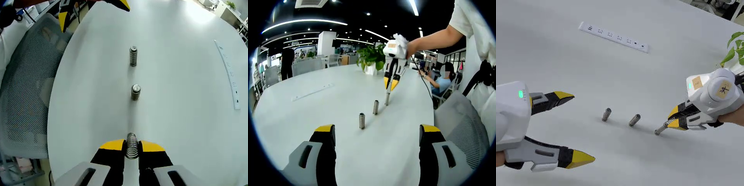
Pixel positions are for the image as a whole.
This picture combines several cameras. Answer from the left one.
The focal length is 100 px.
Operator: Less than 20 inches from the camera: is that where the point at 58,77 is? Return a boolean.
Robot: True
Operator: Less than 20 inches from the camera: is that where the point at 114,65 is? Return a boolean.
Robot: True
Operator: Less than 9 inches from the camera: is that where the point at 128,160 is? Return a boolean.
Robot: True
